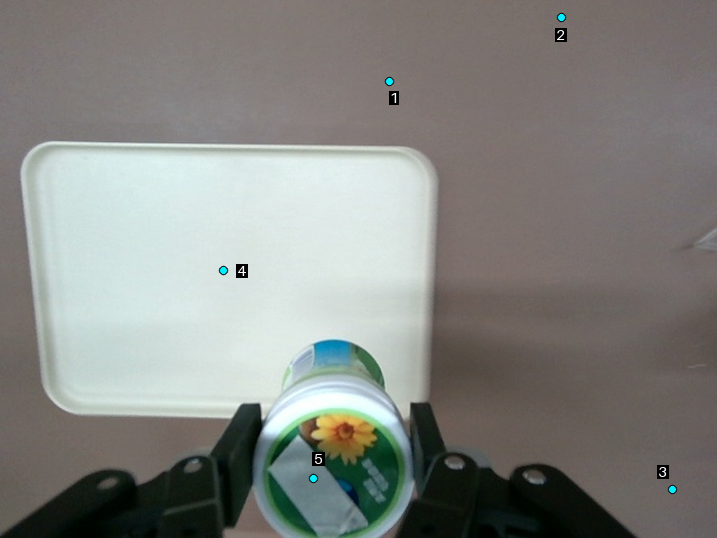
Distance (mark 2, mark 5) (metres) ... 0.431
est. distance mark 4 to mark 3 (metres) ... 0.524
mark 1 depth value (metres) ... 0.395
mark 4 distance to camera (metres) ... 0.422
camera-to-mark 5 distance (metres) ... 0.136
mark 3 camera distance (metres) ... 0.457
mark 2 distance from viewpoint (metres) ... 0.385
